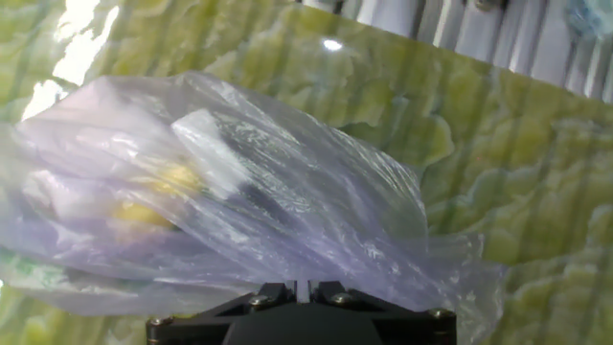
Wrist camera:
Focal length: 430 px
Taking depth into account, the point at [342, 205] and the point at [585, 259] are 0.29 m apart.
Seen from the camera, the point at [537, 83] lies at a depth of 0.44 m.
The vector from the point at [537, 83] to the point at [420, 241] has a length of 0.24 m.
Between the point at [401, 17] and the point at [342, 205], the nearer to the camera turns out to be the point at [342, 205].
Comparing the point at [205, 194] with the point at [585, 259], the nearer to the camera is the point at [205, 194].
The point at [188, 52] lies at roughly 0.43 m from the camera.
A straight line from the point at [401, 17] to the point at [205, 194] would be 0.27 m long.
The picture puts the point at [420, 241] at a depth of 0.30 m.
